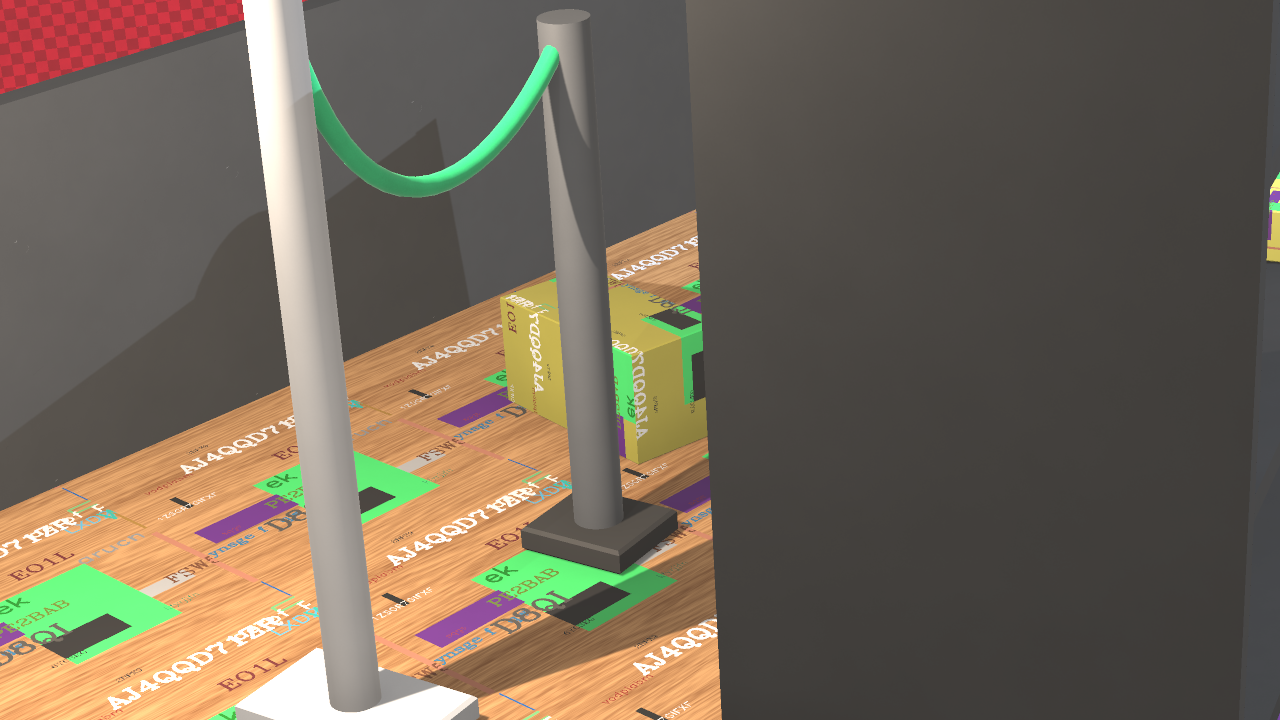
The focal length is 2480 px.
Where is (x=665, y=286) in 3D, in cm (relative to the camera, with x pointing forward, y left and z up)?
(176.9, -1.8, 5.2)

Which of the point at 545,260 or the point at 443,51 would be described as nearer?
the point at 443,51

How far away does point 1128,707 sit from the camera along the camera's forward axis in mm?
1119

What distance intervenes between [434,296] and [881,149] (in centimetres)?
80.6

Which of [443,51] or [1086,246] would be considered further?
[443,51]

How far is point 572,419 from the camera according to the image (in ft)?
4.526

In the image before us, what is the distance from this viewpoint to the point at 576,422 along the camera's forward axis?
1378mm

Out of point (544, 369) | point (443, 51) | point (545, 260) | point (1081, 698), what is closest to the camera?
point (1081, 698)

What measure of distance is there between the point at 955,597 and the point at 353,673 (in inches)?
12.00

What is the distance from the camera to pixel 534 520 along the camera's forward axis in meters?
1.416

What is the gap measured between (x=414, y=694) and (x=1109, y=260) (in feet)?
1.412

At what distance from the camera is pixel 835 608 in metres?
1.163

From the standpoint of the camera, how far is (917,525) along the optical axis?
1127mm

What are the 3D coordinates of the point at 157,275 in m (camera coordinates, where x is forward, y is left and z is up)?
(1.632, 0.317, 0.056)

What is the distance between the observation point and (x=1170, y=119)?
100.2cm

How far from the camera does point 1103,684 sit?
1120 mm

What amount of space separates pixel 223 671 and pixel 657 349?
338mm
